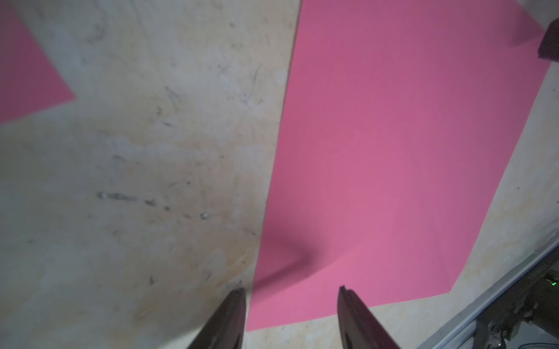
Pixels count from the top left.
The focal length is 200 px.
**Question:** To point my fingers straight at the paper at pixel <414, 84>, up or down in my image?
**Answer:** Up

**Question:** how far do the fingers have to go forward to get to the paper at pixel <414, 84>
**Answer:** 4.4 cm

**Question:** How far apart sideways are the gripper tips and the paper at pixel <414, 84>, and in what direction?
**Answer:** Right 6.4 cm

